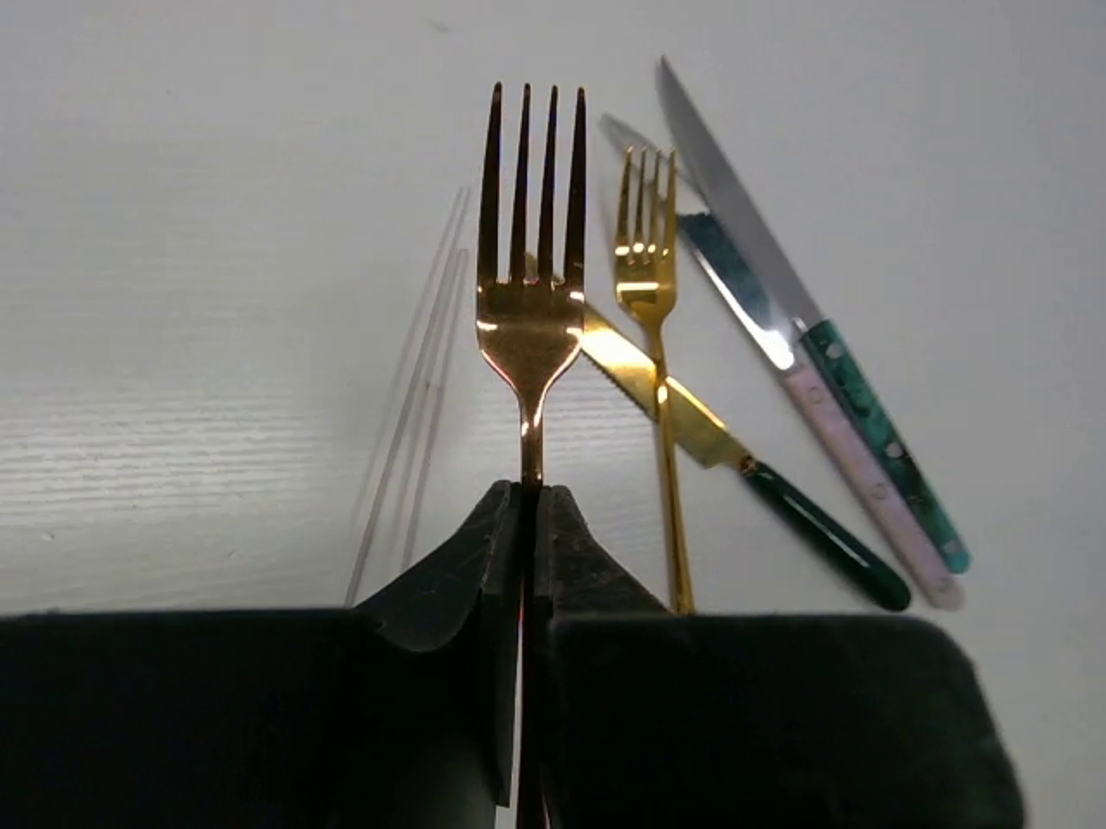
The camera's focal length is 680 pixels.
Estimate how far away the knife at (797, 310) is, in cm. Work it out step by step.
True size ≈ 22.2 cm
Edges: (660, 95), (963, 570)
Size in the image = sqrt((963 - 660)^2 + (570 - 95)^2) = 563 px
Distance = focal length * true size / size in the image = 680 * 22.2 / 563 = 26.8 cm
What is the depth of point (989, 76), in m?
0.304
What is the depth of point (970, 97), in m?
0.300
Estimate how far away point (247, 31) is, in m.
0.227
